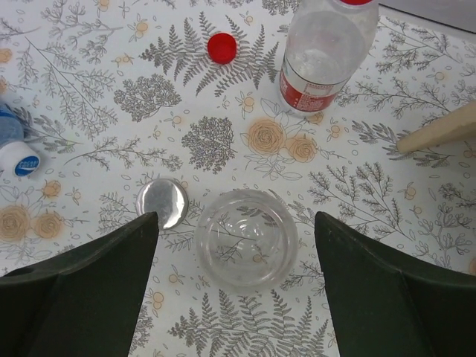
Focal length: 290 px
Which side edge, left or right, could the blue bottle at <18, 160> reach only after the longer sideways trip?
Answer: right
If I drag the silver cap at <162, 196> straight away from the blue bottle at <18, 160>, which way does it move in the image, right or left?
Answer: right
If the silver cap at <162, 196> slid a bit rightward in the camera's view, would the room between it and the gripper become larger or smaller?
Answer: smaller
